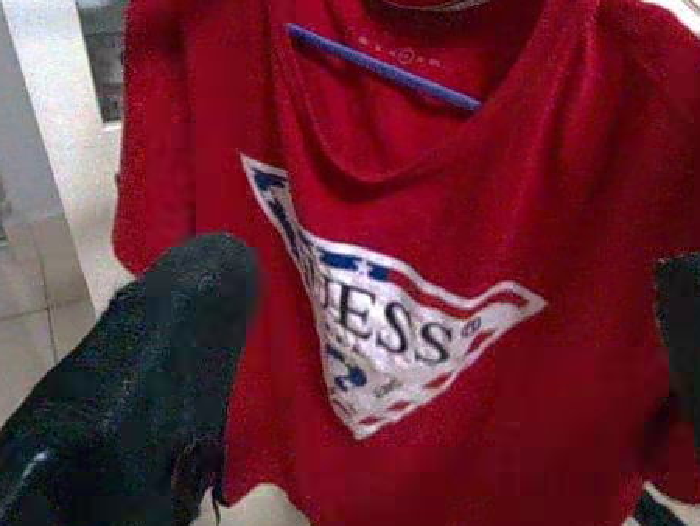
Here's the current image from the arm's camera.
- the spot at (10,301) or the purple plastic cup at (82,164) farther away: purple plastic cup not visible
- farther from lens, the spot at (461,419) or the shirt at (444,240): the spot at (461,419)
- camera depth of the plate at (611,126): not in this picture
